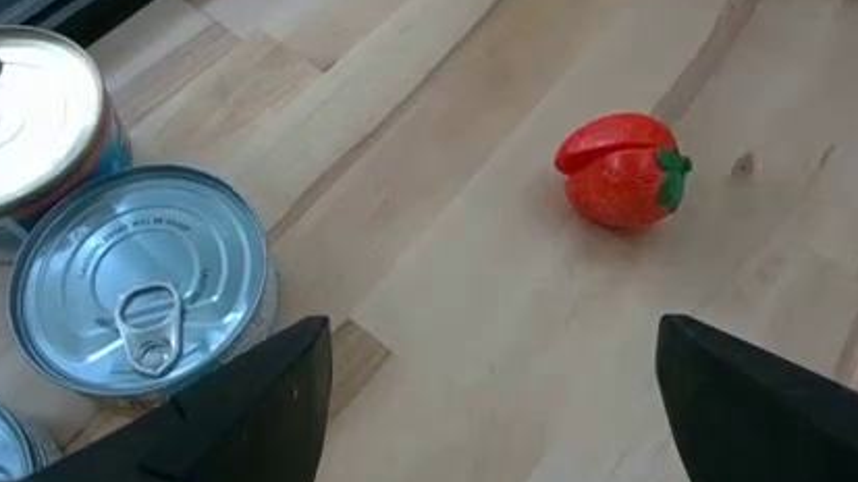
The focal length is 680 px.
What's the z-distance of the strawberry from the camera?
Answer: About 25.3 cm
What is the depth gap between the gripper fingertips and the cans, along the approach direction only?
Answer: About 10.9 cm
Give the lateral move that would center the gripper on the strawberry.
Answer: Right 5.8 cm
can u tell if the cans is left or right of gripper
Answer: Left
